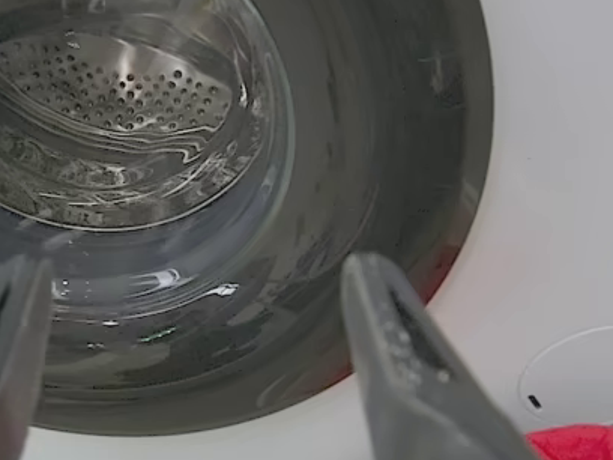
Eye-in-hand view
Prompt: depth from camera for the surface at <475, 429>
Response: Roughly 3.4 in from the viewpoint.

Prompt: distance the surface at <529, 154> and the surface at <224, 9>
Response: Best guess: 8.1 in.

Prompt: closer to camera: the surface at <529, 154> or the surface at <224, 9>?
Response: That's the surface at <224, 9>.

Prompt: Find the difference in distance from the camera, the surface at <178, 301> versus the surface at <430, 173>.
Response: Something like 4.0 in.

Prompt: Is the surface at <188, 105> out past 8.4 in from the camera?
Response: Yes

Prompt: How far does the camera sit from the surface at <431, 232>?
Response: I'd say 17.0 in.

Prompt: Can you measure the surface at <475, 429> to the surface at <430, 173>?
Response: Straight line: 13.1 in.

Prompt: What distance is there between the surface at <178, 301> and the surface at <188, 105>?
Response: Roughly 5.4 in.

